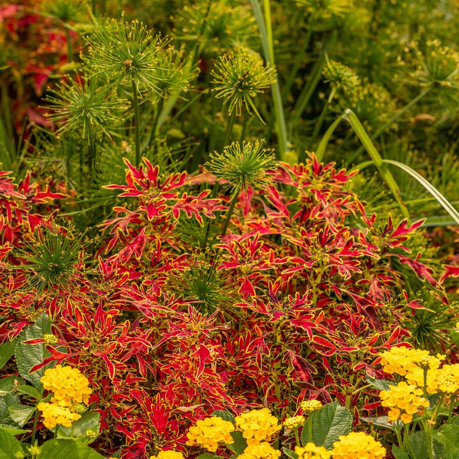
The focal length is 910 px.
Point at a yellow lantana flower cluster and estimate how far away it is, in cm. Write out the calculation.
Location: (408, 360)
Edge pixels: (381, 361), (444, 358)
Size in pixels = sqrt((444 - 381)**2 + (361 - 358)**2) = 63 px
Real size ~ 4.4 cm
Depth = focal length * real size / size in pixels = 910 * 4.4 / 63 = 63.6 cm
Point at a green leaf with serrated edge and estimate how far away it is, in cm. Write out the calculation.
Location: (33, 351)
Edge pixels: (29, 381), (39, 315)
Size in pixels = sqrt((39 - 29)**2 + (381 - 315)**2) = 67 px
Real size ~ 5.1 cm
Depth = focal length * real size / size in pixels = 910 * 5.1 / 67 = 69.3 cm
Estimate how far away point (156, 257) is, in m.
0.752
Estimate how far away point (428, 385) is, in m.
0.621
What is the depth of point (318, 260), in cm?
72.3
